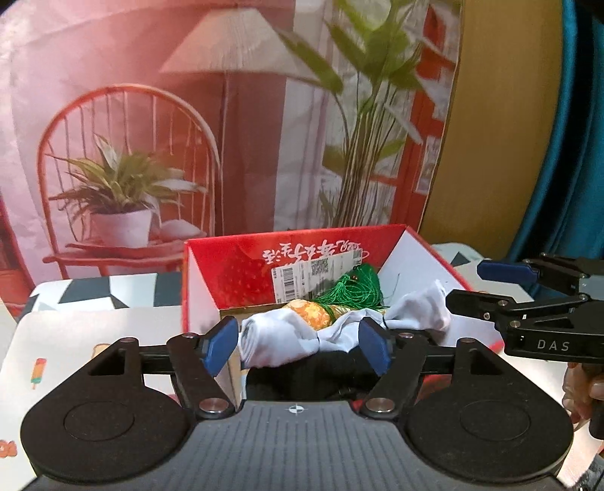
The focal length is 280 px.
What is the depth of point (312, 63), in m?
0.458
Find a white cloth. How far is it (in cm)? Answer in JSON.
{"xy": [302, 335], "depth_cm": 23.1}
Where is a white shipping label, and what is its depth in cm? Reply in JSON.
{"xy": [313, 273], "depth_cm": 40.1}
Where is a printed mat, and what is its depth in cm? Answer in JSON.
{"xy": [76, 340], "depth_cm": 29.8}
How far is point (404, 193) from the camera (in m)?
0.648
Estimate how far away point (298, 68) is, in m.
0.459
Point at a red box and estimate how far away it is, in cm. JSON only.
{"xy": [226, 264], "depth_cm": 35.4}
